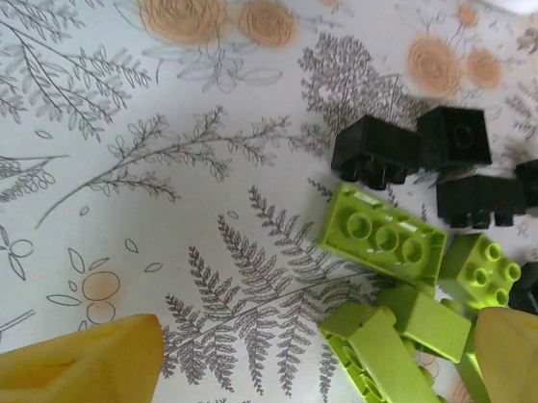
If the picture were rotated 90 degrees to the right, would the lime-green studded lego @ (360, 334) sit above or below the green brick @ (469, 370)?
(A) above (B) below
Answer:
(A)
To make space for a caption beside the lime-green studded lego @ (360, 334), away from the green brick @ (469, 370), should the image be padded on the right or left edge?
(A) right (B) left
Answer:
(B)
